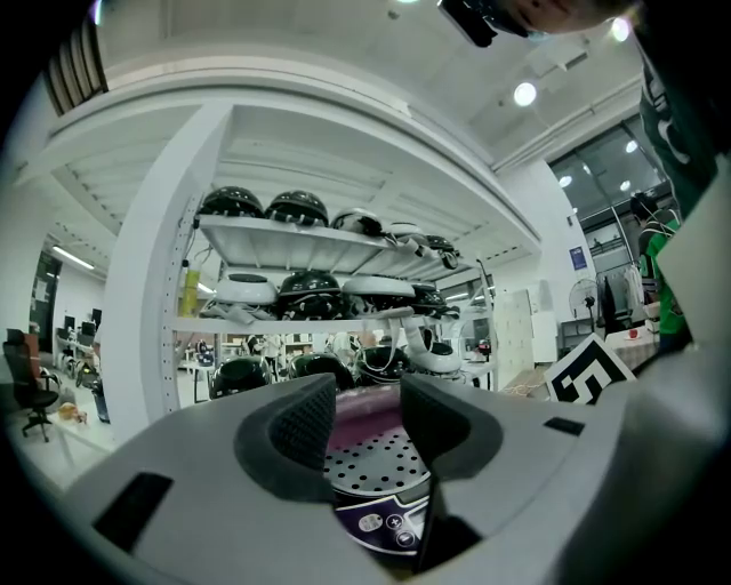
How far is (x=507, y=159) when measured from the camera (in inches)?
118.10

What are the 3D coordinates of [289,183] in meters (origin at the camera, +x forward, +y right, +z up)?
(1.557, -0.824, 1.118)

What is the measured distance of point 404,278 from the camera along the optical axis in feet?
5.543

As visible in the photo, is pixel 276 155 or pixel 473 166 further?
pixel 473 166

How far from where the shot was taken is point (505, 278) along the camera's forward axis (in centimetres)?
362.1

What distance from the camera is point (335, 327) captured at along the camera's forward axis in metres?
0.684

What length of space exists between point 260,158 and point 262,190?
0.422 metres

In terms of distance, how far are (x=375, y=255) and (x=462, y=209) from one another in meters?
1.944

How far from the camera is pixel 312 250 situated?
3.152 ft

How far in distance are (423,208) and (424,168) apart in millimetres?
984

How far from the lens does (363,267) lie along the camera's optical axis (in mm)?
1306

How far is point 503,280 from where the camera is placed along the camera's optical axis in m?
3.668

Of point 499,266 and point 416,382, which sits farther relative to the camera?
point 499,266

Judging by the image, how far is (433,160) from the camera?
4.029 ft

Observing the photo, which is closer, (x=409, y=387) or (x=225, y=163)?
(x=409, y=387)

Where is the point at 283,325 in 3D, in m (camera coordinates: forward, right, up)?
(0.599, -0.313, -0.133)

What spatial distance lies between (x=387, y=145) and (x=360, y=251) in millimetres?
836
